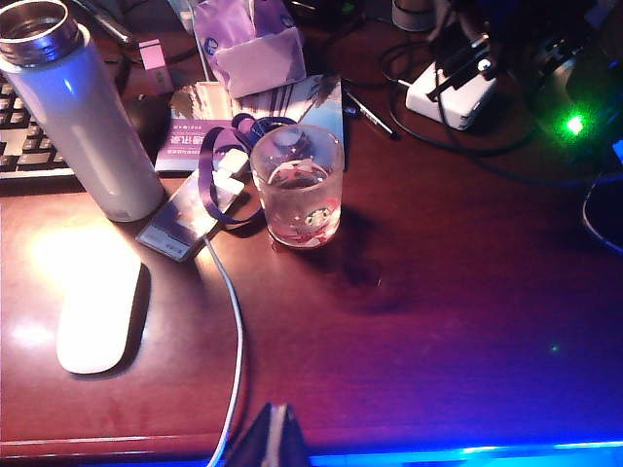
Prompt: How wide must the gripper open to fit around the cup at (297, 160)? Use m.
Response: Roughly 0.070 m.

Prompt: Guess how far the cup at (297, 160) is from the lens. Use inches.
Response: Roughly 14.9 in.

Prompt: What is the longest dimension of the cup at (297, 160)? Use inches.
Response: Roughly 4.4 in.

